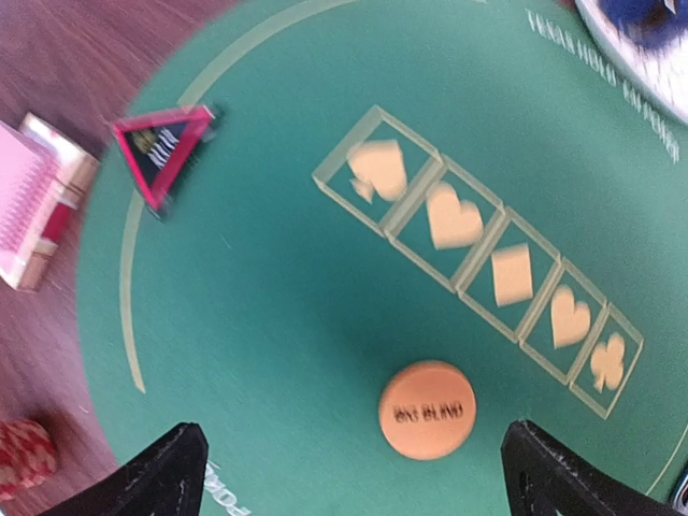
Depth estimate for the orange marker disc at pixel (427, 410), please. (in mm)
167 mm

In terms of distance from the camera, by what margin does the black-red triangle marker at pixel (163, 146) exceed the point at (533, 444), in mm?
92 mm

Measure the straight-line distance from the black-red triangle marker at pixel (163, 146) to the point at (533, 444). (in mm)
205 mm

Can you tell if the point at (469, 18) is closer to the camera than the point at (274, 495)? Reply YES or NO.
NO

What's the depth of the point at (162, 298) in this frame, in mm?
169 mm

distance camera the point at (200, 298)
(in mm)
171 mm

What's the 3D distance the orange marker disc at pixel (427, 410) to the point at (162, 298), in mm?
145 mm

